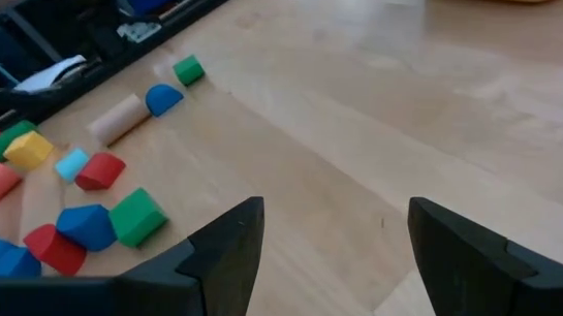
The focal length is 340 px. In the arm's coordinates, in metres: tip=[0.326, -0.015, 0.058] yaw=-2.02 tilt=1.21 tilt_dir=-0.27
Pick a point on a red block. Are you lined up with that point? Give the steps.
Red block: at (56, 251)
Where the gripper would land, going straight down: (393, 292)
Offset right in the image ≈ -0.217 m
Offset up in the image ≈ 0.054 m
Image right, in the arm's axes = (cos(yaw), sin(yaw)) = (cos(-2.02), sin(-2.02)) = (-0.434, -0.901)
Image up, in the arm's axes = (-sin(yaw), cos(yaw)) = (0.901, -0.434)
Move = offset right · image right + offset up · image up = -0.217 · (-0.434, -0.901) + 0.054 · (0.901, -0.434) = (0.143, 0.172) m
Target = tip + move = (0.326, -0.015) + (0.143, 0.172) = (0.469, 0.157) m
Distance to move = √(0.143² + 0.172²) = 0.224 m
Lined up (within 0.02 m)? 0.224 ≥ 0.02, so no
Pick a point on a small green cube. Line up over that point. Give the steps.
Small green cube: at (189, 70)
Where the gripper would land, going straight down: (393, 292)
Offset right in the image ≈ -0.177 m
Offset up in the image ≈ 0.280 m
Image right, in the arm's axes = (cos(yaw), sin(yaw)) = (cos(-2.02), sin(-2.02)) = (-0.434, -0.901)
Image up, in the arm's axes = (-sin(yaw), cos(yaw)) = (0.901, -0.434)
Move = offset right · image right + offset up · image up = -0.177 · (-0.434, -0.901) + 0.280 · (0.901, -0.434) = (0.329, 0.038) m
Target = tip + move = (0.326, -0.015) + (0.329, 0.038) = (0.655, 0.023) m
Distance to move = √(0.329² + 0.038²) = 0.331 m
Lined up to begin with (within 0.02 m)? 0.331 ≥ 0.02, so no
